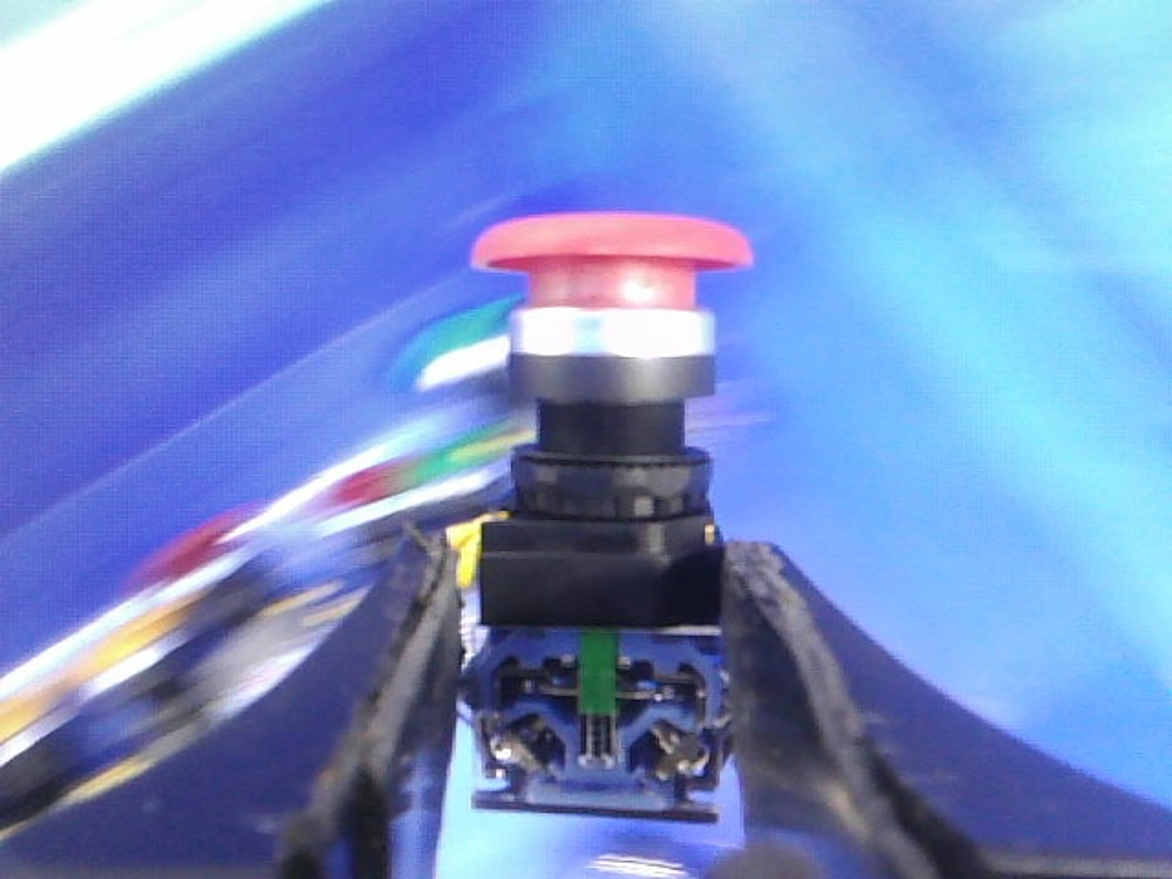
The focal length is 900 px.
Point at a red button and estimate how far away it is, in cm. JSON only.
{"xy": [588, 260], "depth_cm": 11.0}
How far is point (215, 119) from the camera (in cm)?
23.7
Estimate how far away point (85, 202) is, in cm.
23.4
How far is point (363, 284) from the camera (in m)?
0.35
